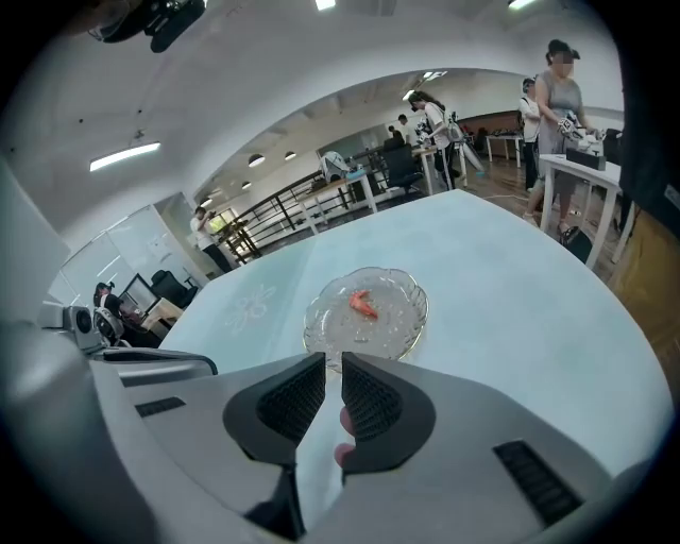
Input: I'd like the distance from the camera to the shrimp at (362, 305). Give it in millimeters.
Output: 218 millimeters
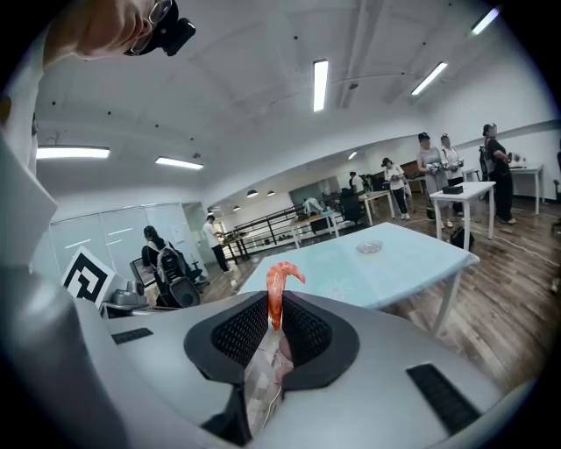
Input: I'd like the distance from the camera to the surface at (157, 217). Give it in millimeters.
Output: 2578 millimeters
